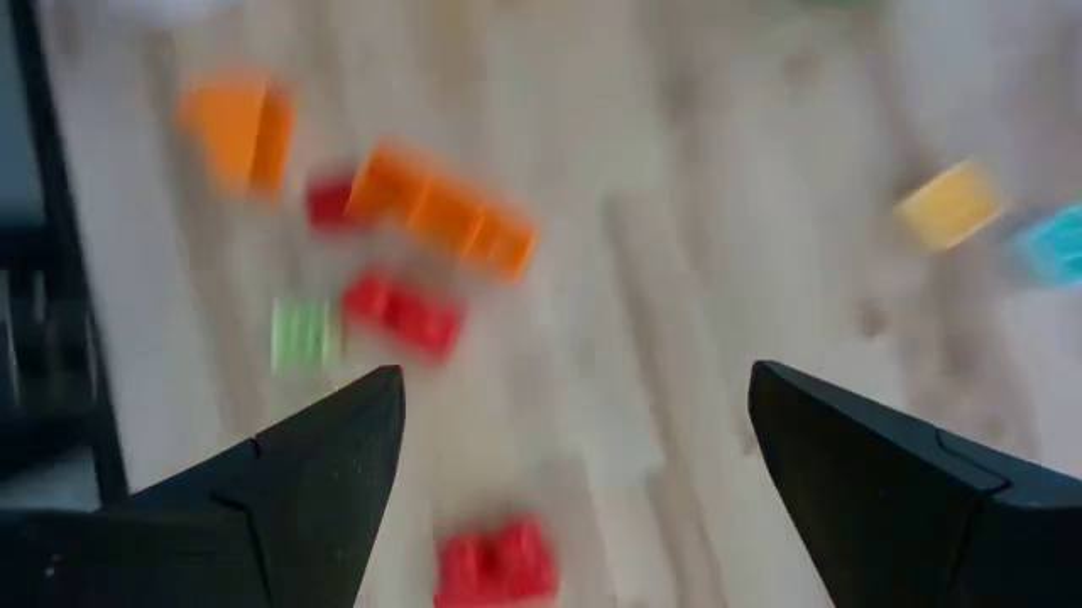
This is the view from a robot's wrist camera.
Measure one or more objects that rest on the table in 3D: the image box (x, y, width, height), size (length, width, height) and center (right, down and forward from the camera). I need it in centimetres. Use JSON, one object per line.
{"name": "orange toy block", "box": [347, 144, 81, 81], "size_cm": [4.8, 3.5, 5.7], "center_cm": [-8.0, -6.0, 29.4]}
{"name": "long orange toy block", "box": [347, 142, 191, 138], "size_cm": [8.6, 4.0, 5.5], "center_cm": [-4.6, -4.5, 29.1]}
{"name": "red toy block", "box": [342, 270, 123, 90], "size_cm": [6.0, 2.8, 3.5], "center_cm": [-7.0, 0.5, 30.1]}
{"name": "orange toy block", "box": [406, 179, 79, 79], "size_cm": [3.3, 2.9, 4.4], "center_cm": [-4.5, -4.4, 29.6]}
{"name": "orange toy block", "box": [465, 211, 71, 69], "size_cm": [3.0, 2.9, 2.8], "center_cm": [-1.9, -3.2, 30.1]}
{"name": "long orange toy block", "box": [178, 74, 116, 122], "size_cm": [6.5, 5.3, 3.1], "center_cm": [-17.6, -9.4, 31.7]}
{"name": "green toy block", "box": [270, 299, 72, 73], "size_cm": [4.2, 3.9, 2.2], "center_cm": [-13.5, 1.9, 31.3]}

